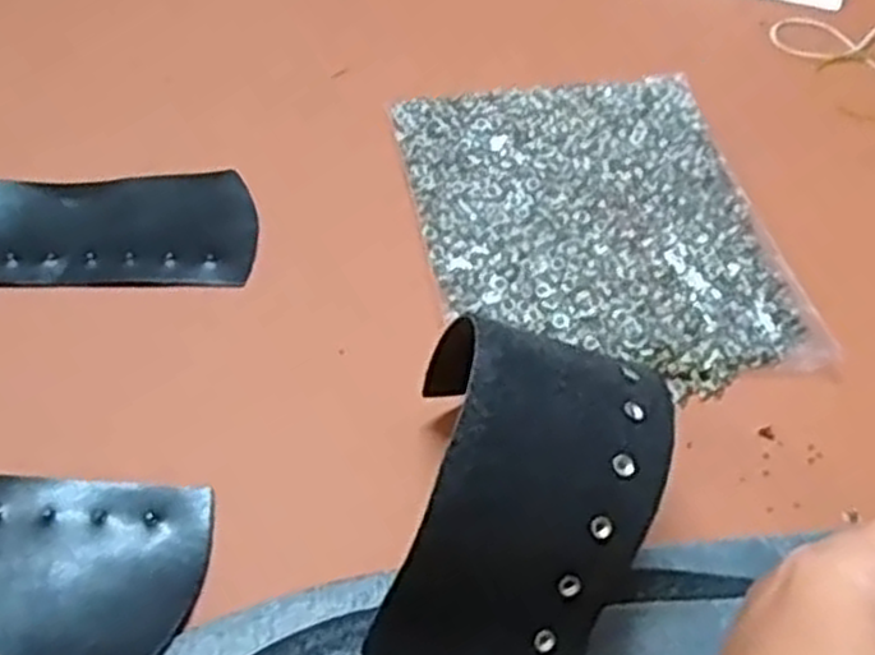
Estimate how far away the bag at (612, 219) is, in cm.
42.0
